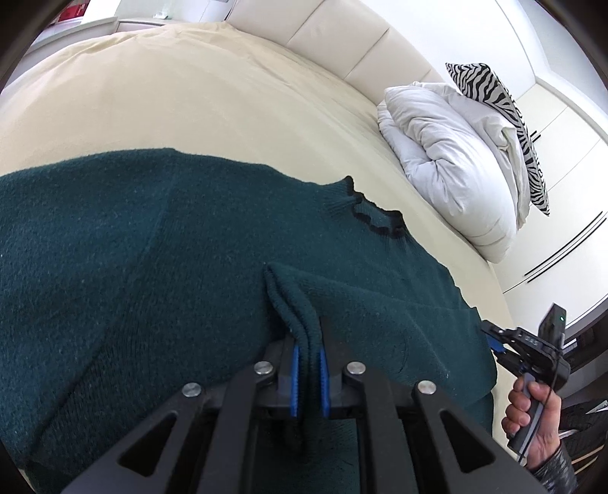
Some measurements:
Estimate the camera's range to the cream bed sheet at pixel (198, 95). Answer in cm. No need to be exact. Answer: 18 cm
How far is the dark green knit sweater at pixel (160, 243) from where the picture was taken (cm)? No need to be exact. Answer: 9 cm
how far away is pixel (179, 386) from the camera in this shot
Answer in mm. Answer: 71 mm
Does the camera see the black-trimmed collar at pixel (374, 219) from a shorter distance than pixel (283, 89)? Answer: yep
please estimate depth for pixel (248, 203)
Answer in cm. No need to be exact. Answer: 13 cm
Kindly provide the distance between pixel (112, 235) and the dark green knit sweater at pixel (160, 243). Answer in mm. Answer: 23 mm
